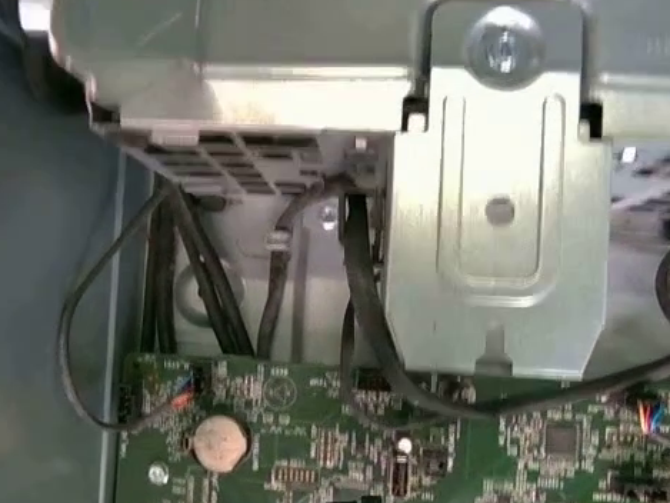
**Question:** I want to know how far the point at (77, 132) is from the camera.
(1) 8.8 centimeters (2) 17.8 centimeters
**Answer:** 2

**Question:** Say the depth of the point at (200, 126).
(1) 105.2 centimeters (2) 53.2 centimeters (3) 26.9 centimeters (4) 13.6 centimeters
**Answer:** 4

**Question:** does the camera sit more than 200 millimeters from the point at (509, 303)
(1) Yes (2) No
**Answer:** 2

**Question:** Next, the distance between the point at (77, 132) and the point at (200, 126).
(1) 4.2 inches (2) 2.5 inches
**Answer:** 2

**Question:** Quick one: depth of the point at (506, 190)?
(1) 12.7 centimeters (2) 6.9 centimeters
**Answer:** 1

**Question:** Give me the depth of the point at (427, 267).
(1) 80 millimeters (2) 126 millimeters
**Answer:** 2

